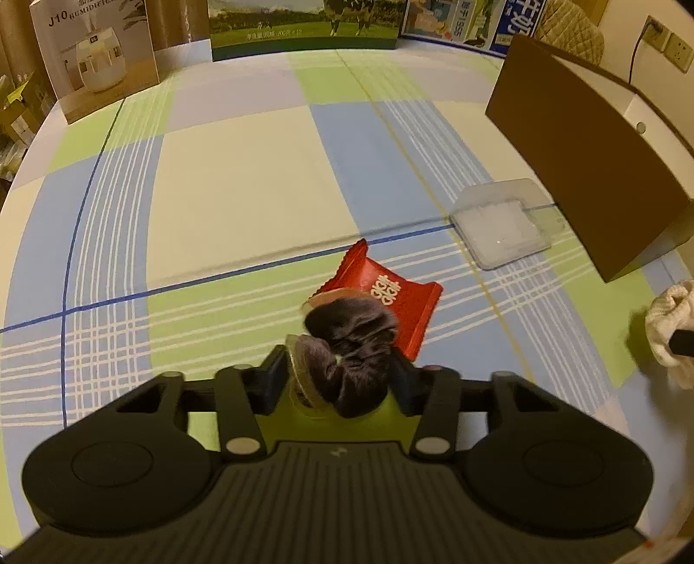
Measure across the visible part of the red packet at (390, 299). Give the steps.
Real size ≈ 6.0 cm
Edges: (340, 264), (427, 324)
Size in the image = √((427 - 340)² + (324 - 264)²) = 106 px
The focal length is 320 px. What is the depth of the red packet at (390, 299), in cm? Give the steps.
Distance = focal length · real size / size in the image = 320 · 6.0 / 106 = 18.1 cm
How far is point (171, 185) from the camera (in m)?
0.22
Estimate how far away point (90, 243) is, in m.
0.19
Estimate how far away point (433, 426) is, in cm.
6.8
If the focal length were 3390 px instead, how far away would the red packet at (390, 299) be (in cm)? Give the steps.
Distance = focal length · real size / size in the image = 3390 · 6.0 / 106 = 191.9 cm
